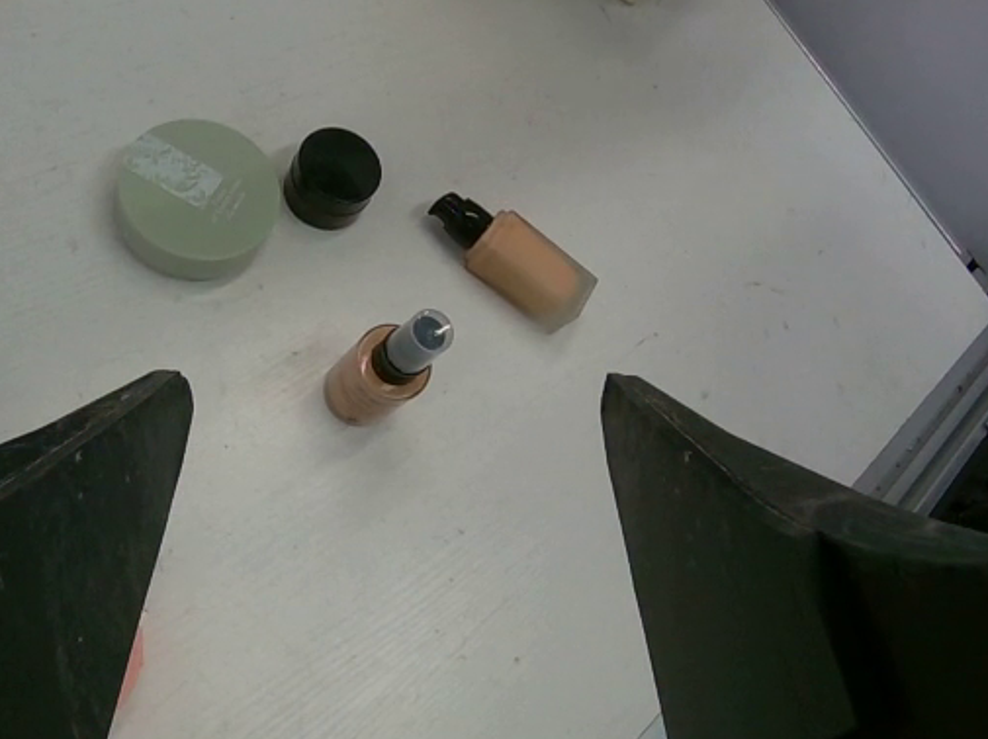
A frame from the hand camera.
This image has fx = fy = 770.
- Width across the foundation bottle located at [533, 272], please. Answer in a sentence.
- It measures about 40 mm.
- What length does the foundation bottle located at [533, 272] have? Tell me briefly.
- Somewhere around 100 mm.
